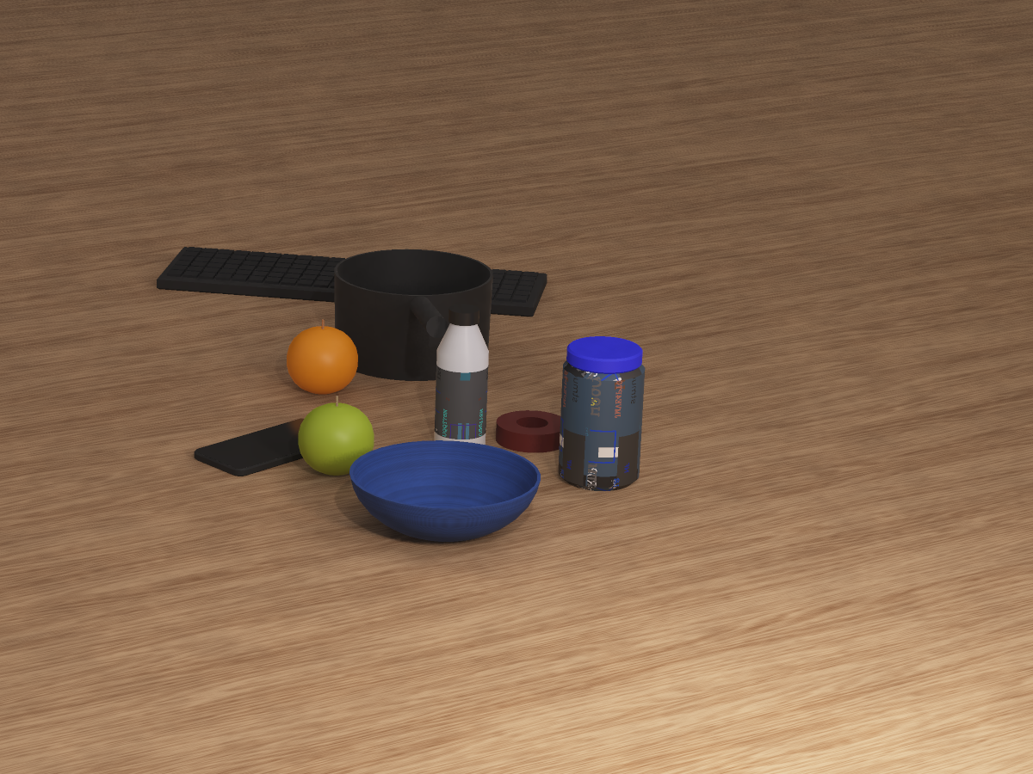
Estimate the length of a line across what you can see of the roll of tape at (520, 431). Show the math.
True size ≈ 6.2 cm
Opposite edges: (496, 431), (559, 431)
Apparent size = 559 − 496 = 63 px
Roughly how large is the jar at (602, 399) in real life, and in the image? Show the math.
True size ≈ 14.8 cm
Opposite edges: (598, 490), (605, 337)
Apparent size = √((605 − 598)² + (490 − 337)²) = 153 px
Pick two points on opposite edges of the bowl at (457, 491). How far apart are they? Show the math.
True size ≈ 16.6 cm
Opposite edges: (354, 491), (536, 491)
Apparent size = 536 − 354 = 182 px
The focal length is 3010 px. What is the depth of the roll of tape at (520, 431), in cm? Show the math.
Distance from the camera = focal length × true size ÷ apparent size = 3010 × 6.2 ÷ 63 = 296.2 cm
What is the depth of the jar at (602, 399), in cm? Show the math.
Distance from the camera = focal length × true size ÷ apparent size = 3010 × 14.8 ÷ 153 = 291.2 cm
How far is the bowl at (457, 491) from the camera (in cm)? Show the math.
Distance from the camera = focal length × true size ÷ apparent size = 3010 × 16.6 ÷ 182 = 274.5 cm
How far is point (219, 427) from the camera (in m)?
3.017
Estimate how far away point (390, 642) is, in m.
2.536
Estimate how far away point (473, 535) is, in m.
2.726
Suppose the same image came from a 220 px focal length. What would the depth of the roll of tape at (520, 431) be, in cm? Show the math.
Distance from the camera = focal length × true size ÷ apparent size = 220 × 6.2 ÷ 63 = 21.7 cm
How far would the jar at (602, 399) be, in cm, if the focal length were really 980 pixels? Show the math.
Distance from the camera = focal length × true size ÷ apparent size = 980 × 14.8 ÷ 153 = 94.8 cm
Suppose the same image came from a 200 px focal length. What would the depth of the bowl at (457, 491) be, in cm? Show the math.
Distance from the camera = focal length × true size ÷ apparent size = 200 × 16.6 ÷ 182 = 18.2 cm
